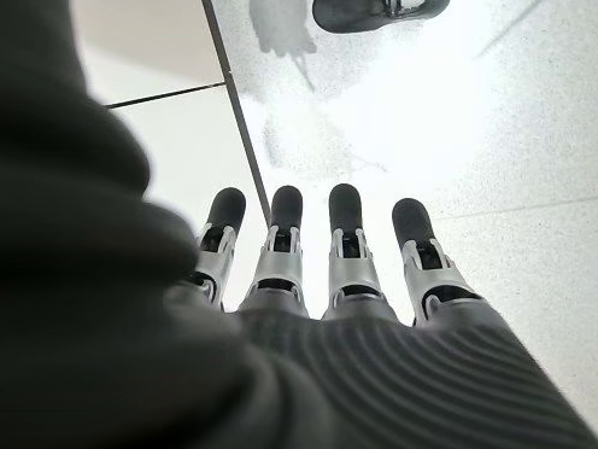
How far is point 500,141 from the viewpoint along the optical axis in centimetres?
54.5

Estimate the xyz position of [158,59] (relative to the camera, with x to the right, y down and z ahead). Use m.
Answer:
(-0.138, -0.161, 0.336)

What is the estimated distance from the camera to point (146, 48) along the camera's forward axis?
0.319 metres

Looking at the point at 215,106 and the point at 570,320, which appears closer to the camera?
the point at 215,106

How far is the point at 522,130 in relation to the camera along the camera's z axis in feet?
1.755

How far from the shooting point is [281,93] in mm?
543

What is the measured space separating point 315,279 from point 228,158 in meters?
0.296

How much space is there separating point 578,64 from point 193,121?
0.521 metres

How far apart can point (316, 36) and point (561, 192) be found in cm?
44.1

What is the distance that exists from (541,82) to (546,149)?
0.319ft

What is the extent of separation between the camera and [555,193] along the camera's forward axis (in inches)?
22.13

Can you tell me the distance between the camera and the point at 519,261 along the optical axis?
1.984ft

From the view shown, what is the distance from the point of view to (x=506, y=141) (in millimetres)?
544

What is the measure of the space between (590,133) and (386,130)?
0.286 m

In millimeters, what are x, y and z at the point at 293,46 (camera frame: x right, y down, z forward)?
(-9, -266, 518)

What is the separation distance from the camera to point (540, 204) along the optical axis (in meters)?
0.571

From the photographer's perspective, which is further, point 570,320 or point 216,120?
point 570,320

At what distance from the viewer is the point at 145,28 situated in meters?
0.320

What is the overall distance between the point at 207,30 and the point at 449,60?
34.0 cm

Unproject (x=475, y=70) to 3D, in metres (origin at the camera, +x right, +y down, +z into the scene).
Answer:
(0.253, -0.222, 0.511)
